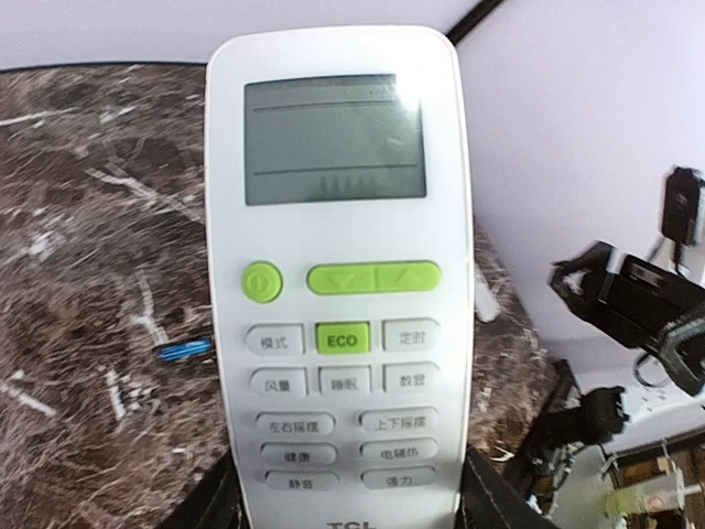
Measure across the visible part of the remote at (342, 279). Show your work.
True size ≈ 5.5 cm
Endpoints: (211, 283), (474, 275)
Apparent size = √((474 − 211)² + (283 − 275)²) = 263 px
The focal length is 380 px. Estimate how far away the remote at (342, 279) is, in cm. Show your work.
Depth = focal length × true size / apparent size = 380 × 5.5 / 263 = 7.9 cm
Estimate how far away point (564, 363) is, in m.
0.698
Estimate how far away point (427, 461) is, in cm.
8.0
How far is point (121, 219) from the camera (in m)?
0.310
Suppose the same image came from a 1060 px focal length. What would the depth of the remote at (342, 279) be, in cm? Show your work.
Depth = focal length × true size / apparent size = 1060 × 5.5 / 263 = 22.2 cm
